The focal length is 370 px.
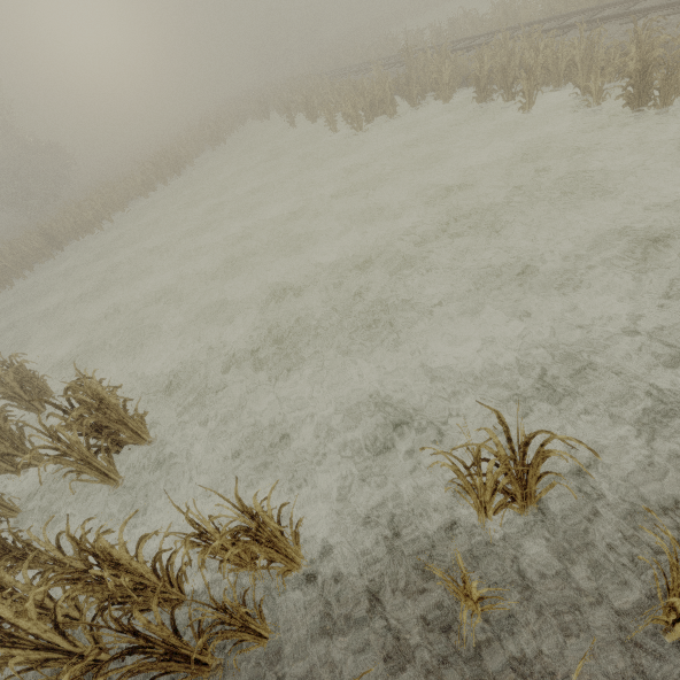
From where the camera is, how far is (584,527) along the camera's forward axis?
3.68 metres

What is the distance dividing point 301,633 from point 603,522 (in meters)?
3.30

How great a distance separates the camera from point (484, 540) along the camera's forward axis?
12.9 ft

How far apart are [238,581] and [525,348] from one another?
5039 millimetres

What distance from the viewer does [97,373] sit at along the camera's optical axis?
1001cm

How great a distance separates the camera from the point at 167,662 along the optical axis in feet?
11.4

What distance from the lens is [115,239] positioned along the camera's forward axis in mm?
20412

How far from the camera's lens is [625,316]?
5.27 metres

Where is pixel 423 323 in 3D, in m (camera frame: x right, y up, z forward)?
(1.54, 0.31, 6.76)

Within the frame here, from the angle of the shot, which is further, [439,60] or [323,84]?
[323,84]

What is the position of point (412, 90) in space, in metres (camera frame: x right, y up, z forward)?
(3.16, 10.79, 15.76)

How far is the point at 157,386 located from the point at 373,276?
220 inches

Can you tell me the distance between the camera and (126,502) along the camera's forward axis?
6.25m

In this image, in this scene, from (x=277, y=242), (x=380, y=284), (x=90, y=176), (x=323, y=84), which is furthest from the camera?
(x=90, y=176)

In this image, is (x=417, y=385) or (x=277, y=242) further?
(x=277, y=242)

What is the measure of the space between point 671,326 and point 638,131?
22.4ft

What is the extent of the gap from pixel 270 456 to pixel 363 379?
6.41ft

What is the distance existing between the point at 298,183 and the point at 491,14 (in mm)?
16362

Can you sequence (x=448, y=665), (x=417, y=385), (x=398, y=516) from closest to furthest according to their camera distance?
1. (x=448, y=665)
2. (x=398, y=516)
3. (x=417, y=385)

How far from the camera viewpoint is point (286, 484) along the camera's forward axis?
5.34 meters

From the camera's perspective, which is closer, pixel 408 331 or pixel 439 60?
pixel 408 331

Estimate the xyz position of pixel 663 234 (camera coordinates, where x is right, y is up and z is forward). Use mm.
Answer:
(5414, 1761, 6117)
